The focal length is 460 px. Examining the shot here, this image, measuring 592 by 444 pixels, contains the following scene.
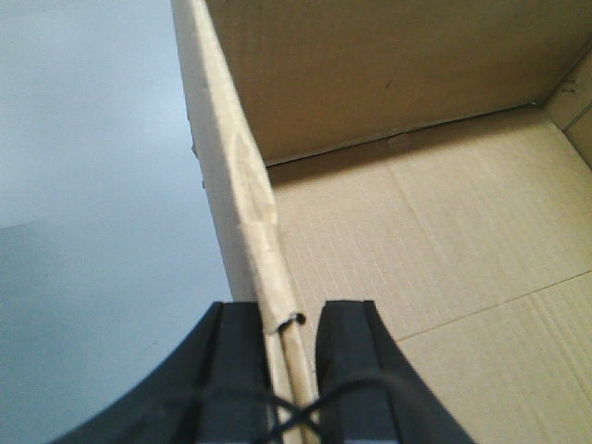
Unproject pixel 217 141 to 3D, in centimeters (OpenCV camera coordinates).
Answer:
(-1.7, -1.5, 11.6)

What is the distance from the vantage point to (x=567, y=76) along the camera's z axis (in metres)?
0.37

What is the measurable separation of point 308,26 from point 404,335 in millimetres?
197

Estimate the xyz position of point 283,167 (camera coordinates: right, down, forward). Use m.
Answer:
(-0.001, -0.026, 0.348)

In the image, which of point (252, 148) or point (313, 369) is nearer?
point (252, 148)

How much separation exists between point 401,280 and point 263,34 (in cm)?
18.1

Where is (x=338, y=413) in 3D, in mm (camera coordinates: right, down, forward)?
(8, 33, 72)

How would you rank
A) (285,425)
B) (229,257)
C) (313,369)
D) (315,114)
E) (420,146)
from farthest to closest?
(420,146), (315,114), (313,369), (229,257), (285,425)

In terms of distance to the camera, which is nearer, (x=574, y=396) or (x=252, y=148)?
(x=252, y=148)

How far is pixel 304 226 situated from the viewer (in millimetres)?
325

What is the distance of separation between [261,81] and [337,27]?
0.174ft

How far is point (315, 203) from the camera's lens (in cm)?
33.3

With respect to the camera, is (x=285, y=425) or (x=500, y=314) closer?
(x=285, y=425)

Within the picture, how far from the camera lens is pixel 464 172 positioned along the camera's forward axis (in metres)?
0.36

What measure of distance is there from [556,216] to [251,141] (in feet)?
1.04

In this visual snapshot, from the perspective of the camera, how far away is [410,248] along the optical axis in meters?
0.32

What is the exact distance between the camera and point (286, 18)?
0.24m

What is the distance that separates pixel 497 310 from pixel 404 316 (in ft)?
0.21

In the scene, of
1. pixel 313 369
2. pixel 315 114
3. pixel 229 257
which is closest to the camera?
pixel 229 257

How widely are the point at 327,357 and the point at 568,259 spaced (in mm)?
307

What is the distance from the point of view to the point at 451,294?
0.31 metres

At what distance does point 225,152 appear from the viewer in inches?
4.37

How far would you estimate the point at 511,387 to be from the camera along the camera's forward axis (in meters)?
0.28
